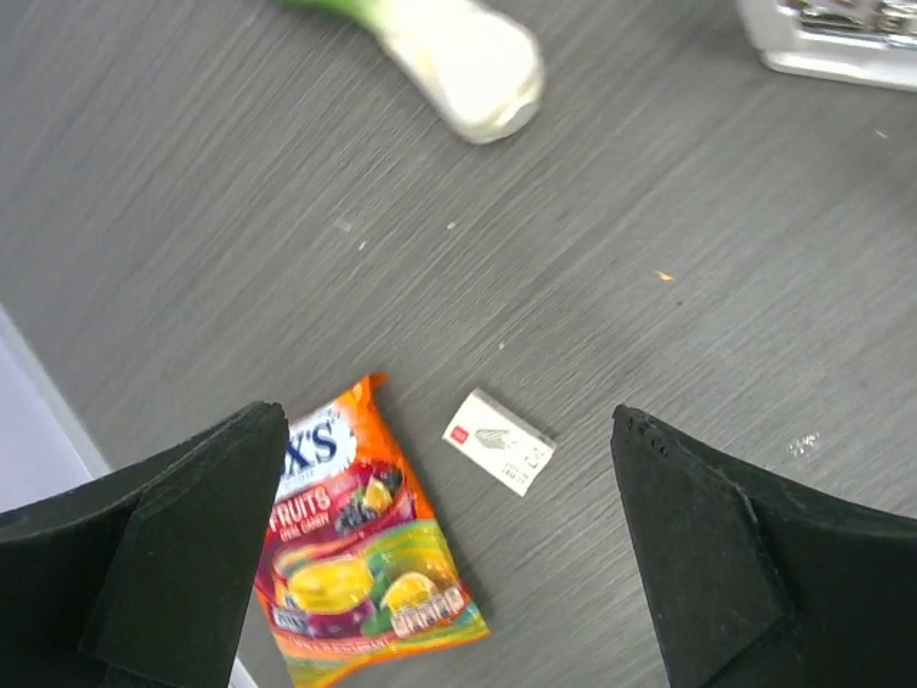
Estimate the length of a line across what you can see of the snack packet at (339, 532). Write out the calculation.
True size ≈ 14.3 cm
Endpoints: (294, 423), (391, 658)
Size in the image = √((391 − 294)² + (658 − 423)²) = 254 px
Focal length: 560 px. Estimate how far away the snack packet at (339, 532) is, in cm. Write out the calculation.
Depth = focal length × true size / size in the image = 560 × 14.3 / 254 = 31.5 cm
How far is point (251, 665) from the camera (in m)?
0.365
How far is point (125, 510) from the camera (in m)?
0.078
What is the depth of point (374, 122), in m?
0.326
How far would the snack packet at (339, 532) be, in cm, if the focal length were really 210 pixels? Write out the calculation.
Depth = focal length × true size / size in the image = 210 × 14.3 / 254 = 11.8 cm
